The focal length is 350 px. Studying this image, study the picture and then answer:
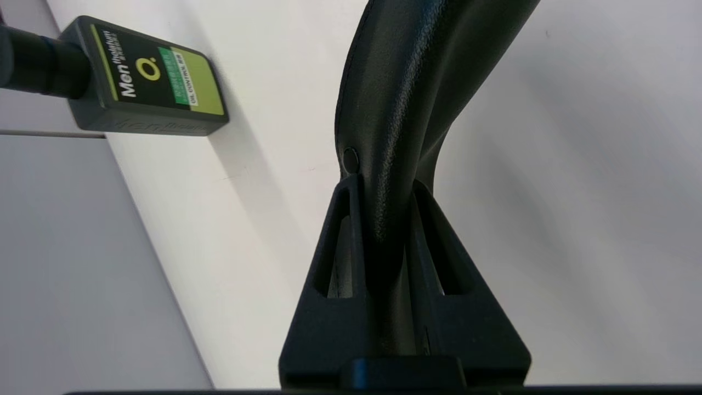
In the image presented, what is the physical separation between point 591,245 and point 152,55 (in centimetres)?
30.0

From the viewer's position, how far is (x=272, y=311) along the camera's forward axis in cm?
31.0

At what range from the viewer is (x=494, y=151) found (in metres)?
0.21

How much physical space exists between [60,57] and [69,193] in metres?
0.18

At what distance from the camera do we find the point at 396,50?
80mm

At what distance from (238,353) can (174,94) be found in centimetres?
23.8

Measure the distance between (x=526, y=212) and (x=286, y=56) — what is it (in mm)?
202

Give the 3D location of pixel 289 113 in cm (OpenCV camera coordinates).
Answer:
(-5.2, -6.9, 27.4)

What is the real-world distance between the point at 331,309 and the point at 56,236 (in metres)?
0.33

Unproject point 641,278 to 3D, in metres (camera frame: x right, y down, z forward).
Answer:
(0.154, 0.041, 0.189)

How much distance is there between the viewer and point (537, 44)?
0.20m

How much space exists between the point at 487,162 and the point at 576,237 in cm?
6.5

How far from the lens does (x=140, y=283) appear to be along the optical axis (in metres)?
0.33

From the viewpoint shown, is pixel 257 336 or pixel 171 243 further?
pixel 171 243

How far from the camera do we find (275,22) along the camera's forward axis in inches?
10.57

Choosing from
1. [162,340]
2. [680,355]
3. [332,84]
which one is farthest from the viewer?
[162,340]

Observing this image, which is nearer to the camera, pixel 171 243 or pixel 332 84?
pixel 332 84

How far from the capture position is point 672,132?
0.576ft

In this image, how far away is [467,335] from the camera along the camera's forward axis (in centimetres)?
6.5

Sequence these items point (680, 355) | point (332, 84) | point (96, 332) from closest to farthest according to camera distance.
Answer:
point (680, 355) → point (332, 84) → point (96, 332)

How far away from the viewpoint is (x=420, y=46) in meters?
0.08

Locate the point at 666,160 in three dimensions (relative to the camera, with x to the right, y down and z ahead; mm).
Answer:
(158, -21, 178)

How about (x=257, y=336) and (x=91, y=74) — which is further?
(x=257, y=336)
